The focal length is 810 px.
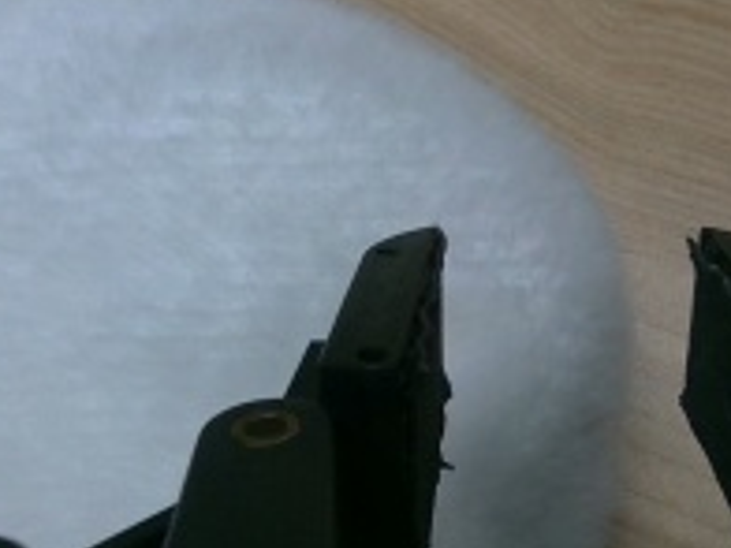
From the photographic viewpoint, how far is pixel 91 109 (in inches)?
6.04

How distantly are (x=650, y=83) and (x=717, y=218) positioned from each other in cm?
3.1

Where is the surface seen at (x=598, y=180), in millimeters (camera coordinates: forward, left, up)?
(156, -47, 19)

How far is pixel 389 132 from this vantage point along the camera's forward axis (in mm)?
149

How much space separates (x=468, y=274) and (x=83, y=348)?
2.70 inches

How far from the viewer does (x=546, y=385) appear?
0.473ft

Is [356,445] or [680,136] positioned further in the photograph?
[680,136]

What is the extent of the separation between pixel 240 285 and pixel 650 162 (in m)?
0.082

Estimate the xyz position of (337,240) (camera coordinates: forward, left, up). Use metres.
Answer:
(0.150, 0.004, 0.006)

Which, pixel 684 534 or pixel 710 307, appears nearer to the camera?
pixel 710 307

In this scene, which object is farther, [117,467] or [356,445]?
[117,467]

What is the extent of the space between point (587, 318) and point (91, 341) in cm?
8.8

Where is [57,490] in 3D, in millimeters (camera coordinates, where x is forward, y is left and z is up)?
(149, 51, -36)

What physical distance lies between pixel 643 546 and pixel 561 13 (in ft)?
0.348

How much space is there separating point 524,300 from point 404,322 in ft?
0.231

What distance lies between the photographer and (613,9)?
16.0 centimetres

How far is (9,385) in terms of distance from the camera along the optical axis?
0.501ft

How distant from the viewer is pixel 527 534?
14.0 cm

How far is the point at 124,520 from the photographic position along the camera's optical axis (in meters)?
0.147

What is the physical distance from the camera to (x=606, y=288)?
14.9 centimetres

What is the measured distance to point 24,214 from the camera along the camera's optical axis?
0.513 feet
